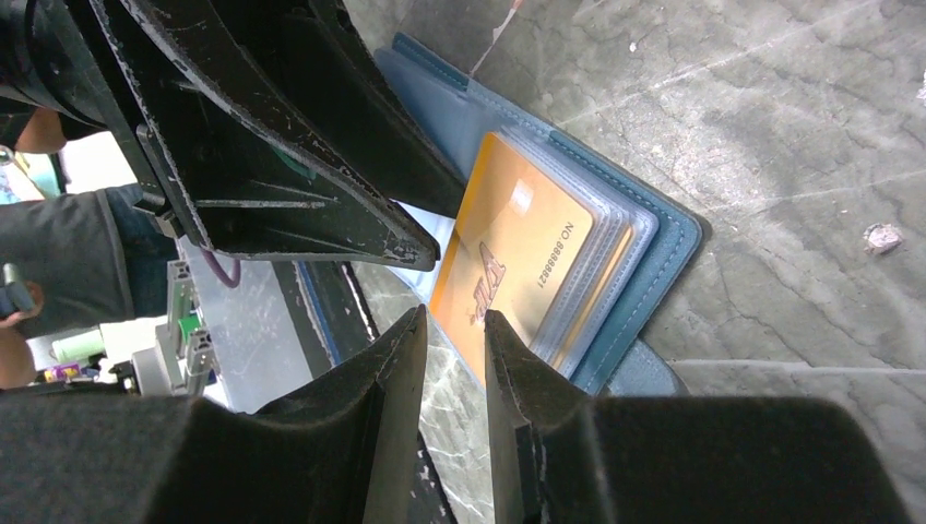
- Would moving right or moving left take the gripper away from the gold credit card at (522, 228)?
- left
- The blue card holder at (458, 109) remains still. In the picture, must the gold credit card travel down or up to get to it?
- up
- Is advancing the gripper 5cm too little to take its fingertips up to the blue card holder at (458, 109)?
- yes
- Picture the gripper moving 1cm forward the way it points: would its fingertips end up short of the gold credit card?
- yes
